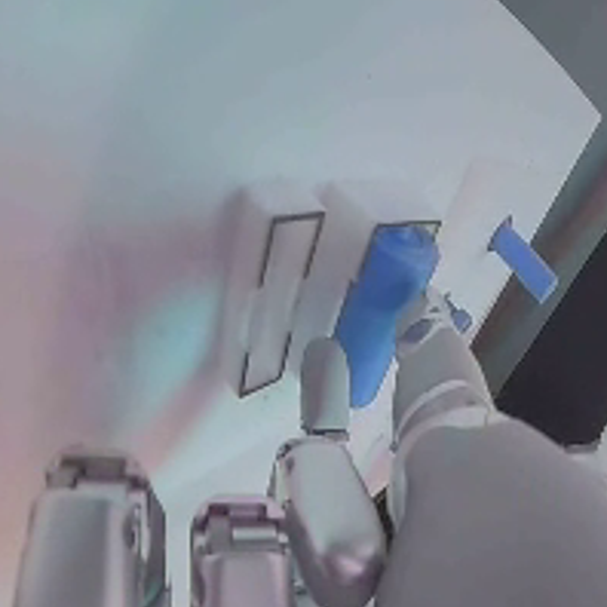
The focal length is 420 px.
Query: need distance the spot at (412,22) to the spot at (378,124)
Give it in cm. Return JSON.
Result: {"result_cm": 2.7}
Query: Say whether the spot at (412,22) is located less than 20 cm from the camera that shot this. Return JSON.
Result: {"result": true}
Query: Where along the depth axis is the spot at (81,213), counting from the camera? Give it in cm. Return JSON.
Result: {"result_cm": 8.5}
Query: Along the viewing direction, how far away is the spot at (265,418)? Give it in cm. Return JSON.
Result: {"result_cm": 18.2}
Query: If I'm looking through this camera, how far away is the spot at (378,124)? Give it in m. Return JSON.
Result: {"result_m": 0.130}
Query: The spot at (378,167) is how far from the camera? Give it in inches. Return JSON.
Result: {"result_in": 5.6}
